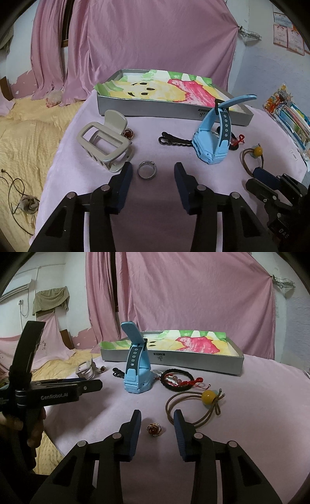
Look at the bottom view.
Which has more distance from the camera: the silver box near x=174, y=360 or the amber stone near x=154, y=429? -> The silver box is the more distant one.
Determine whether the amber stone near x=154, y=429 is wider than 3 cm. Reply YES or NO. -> NO.
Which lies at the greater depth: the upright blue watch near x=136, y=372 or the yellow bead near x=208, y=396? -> I think the upright blue watch.
